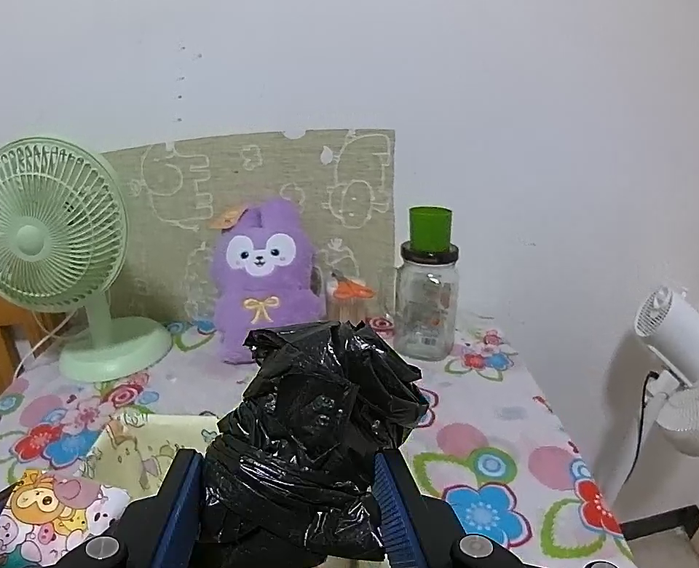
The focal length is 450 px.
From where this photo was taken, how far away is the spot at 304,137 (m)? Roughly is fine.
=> 0.62
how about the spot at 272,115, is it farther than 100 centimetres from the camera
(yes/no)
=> No
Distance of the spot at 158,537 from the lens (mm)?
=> 72
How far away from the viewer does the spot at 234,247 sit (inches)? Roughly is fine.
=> 23
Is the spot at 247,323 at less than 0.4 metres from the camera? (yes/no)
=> No
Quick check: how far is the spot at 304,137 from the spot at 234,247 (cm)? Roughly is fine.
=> 19
